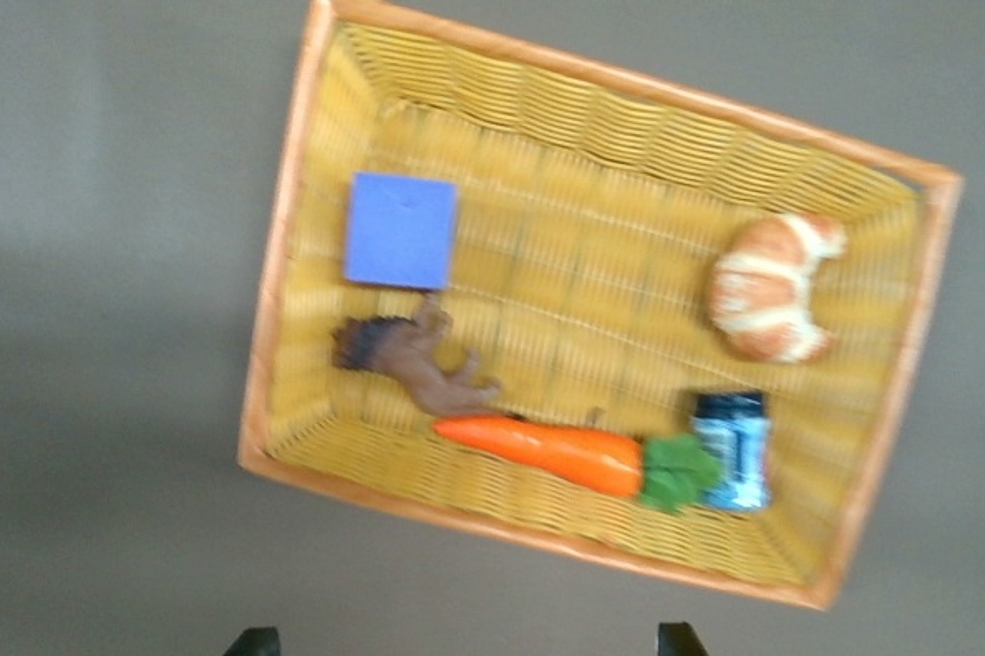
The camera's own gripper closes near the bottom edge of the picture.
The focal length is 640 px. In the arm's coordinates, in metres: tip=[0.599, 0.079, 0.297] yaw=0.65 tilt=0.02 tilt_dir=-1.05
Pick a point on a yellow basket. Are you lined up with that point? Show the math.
Yellow basket: at (528, 100)
Spot straight below the gripper: (495, 434)
Offset right in the image ≈ 0.024 m
Offset up in the image ≈ 0.210 m
Image right, in the arm's axes = (cos(yaw), sin(yaw)) = (cos(0.65), sin(0.65)) = (0.796, 0.605)
Image up, in the arm's axes = (-sin(yaw), cos(yaw)) = (-0.605, 0.796)
Move = offset right × image right + offset up × image up = 0.024 × (0.796, 0.605) + 0.210 × (-0.605, 0.796) = (-0.108, 0.182) m
Goal = tip + move = (0.599, 0.079) + (-0.108, 0.182) = (0.491, 0.261) m
Length of the move = √((-0.108)² + 0.182²) = 0.212 m
Lined up (within 0.02 m)? 0.212 ≥ 0.02, so no
